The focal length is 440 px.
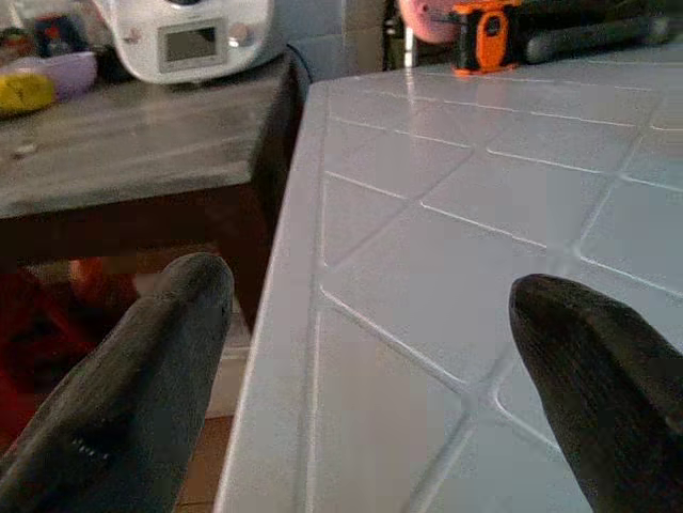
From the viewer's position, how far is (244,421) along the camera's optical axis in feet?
0.561

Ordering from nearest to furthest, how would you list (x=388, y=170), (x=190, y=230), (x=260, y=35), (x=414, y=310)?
(x=414, y=310) < (x=388, y=170) < (x=190, y=230) < (x=260, y=35)

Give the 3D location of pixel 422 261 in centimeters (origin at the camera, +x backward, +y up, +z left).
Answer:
(-24.4, -0.3, -4.4)

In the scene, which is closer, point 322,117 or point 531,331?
point 531,331

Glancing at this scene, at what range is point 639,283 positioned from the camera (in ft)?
0.672

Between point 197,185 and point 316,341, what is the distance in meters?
0.274

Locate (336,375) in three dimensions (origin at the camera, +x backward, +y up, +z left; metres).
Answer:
(-0.184, -0.051, 0.003)

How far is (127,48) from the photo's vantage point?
0.734 metres

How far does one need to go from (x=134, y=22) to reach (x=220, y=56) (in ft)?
0.565

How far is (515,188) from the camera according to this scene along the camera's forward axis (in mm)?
298

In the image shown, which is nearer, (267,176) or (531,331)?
(531,331)

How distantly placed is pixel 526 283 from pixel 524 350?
1.5 centimetres

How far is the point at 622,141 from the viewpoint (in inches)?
13.31

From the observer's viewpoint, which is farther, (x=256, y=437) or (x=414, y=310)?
(x=414, y=310)

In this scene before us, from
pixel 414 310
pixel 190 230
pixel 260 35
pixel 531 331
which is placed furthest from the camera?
pixel 260 35

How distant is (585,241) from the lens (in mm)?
238

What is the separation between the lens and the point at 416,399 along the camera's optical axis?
0.168 meters

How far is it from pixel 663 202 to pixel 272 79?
608 mm

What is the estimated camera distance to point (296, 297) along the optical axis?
233mm

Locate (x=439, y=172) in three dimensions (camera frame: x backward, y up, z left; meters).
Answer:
(-0.337, 0.065, -0.074)

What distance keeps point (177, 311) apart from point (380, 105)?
0.494 m

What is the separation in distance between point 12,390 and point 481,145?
0.951 m

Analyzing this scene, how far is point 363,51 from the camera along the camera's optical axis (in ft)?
3.203
